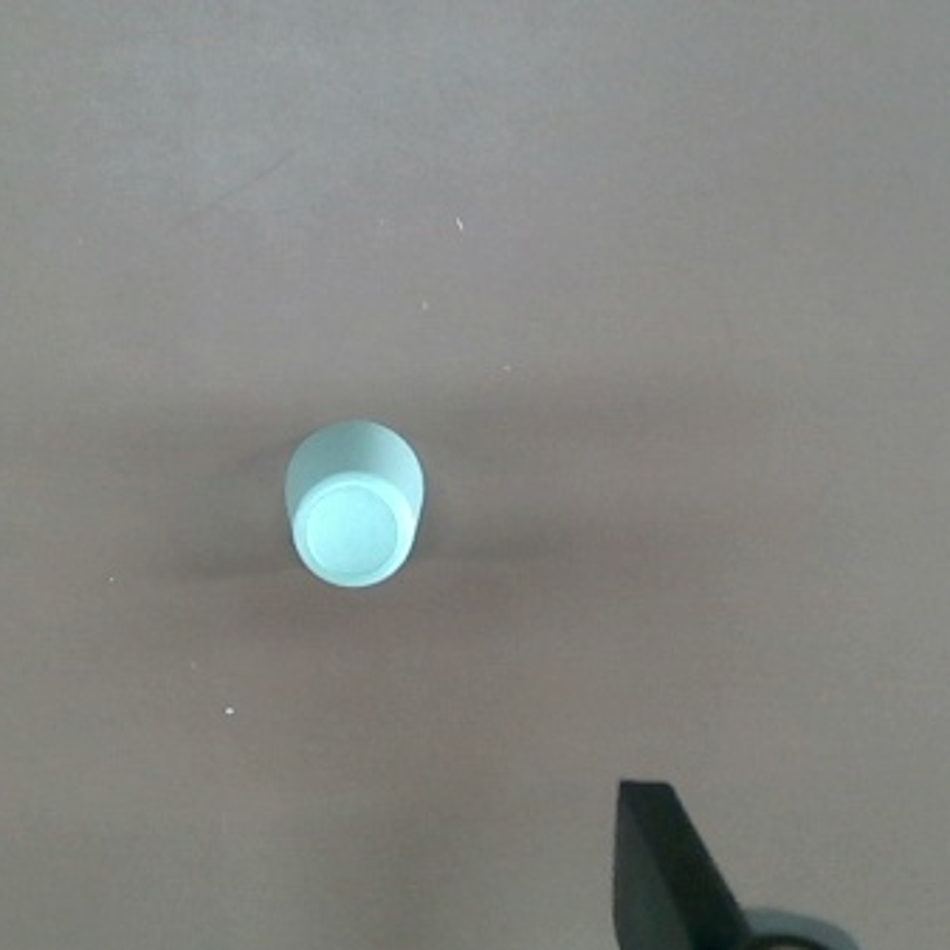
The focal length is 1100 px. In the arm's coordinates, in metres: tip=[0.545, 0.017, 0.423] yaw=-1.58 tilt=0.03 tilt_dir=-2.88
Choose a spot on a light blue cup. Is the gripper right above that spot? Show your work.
Light blue cup: pixel (356, 475)
Where the gripper would land: (344, 407)
Error right in the image ≈ 0.006 m
Error up in the image ≈ -0.020 m
Image right, in the arm's axes = (cos(yaw), sin(yaw)) = (cos(-1.58), sin(-1.58)) = (-0.009, -1.000)
Image up, in the arm's axes = (-sin(yaw), cos(yaw)) = (1.000, -0.009)
Move = error right × image right + error up × image up = 0.006 × (-0.009, -1.000) + (-0.020) × (1.000, -0.009) = (-0.020, -0.006) m
Target = tip + move = (0.545, 0.017) + (-0.020, -0.006) = (0.525, 0.011) m
Length of the move = √((-0.020)² + (-0.006)²) = 0.021 m
Lined up (within 0.02 m)? 0.021 ≥ 0.02, so no
